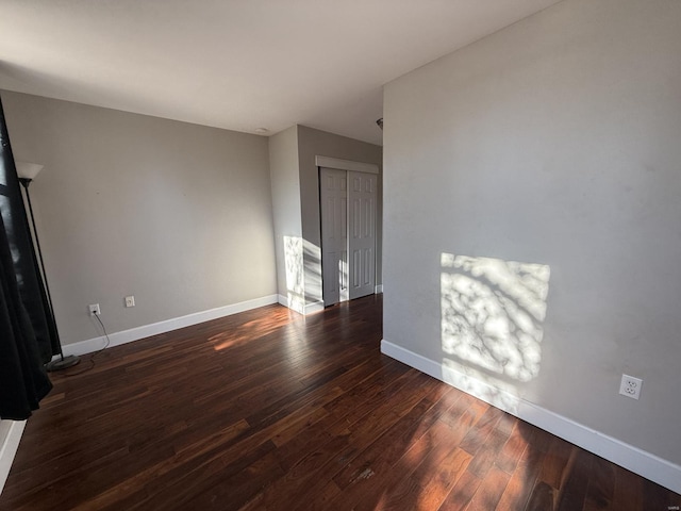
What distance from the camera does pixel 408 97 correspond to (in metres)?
2.04

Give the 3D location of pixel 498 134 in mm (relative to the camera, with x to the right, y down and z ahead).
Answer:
(969, -740, 1624)

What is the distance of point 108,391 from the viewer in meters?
2.06

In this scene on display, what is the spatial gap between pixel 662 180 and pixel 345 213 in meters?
2.97

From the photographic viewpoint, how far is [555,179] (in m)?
1.45

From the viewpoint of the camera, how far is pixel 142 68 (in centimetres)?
189

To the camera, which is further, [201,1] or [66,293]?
[66,293]

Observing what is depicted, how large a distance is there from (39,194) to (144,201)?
0.74m

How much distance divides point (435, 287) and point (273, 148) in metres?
2.81

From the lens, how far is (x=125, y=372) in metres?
2.31

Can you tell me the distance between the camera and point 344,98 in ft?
8.07

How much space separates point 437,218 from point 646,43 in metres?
1.22

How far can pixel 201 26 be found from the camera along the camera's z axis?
148 centimetres

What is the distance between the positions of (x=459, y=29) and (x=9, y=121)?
344 centimetres

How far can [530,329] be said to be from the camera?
160 centimetres

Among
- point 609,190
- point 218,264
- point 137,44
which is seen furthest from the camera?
point 218,264

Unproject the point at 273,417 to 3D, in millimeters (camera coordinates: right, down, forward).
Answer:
(-442, 1077, 1759)

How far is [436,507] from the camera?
1.21m

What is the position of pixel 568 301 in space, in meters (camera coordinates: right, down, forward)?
(1.27, 0.26, 1.47)

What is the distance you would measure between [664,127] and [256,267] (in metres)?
3.75

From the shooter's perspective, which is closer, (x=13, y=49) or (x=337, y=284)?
(x=13, y=49)

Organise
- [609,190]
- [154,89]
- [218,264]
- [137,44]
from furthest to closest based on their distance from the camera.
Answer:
[218,264] → [154,89] → [137,44] → [609,190]

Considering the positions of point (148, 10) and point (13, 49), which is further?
point (13, 49)
